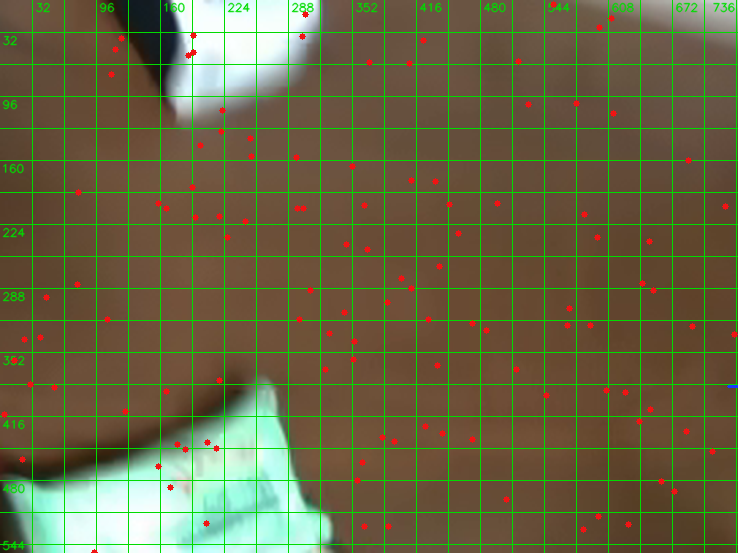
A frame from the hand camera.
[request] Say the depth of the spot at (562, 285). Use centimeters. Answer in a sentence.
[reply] In this image, the depth of the spot at (562, 285) is roughly 57cm.
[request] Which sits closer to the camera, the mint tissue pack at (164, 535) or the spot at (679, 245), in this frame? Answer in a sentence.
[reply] Out of the mint tissue pack at (164, 535) and the spot at (679, 245), closest to the camera is the mint tissue pack at (164, 535).
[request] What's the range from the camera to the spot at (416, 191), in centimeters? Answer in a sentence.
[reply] The distance from the camera to the spot at (416, 191) is 53cm.
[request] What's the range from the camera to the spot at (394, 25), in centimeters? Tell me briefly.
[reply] The depth at the spot at (394, 25) is 57cm.
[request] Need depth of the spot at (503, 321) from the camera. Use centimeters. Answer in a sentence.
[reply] In camera coordinates, the spot at (503, 321) has a depth of 53cm.
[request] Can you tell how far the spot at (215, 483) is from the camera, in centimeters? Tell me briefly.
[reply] The spot at (215, 483) appears at a camera distance of 37cm.
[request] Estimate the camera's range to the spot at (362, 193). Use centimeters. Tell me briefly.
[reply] The depth of the spot at (362, 193) is 51cm.
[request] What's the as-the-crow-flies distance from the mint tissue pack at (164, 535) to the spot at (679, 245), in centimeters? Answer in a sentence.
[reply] The distance from the mint tissue pack at (164, 535) to the spot at (679, 245) is 45cm.
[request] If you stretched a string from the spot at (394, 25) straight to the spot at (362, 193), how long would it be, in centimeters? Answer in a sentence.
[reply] The distance from the spot at (394, 25) to the spot at (362, 193) is 13cm.
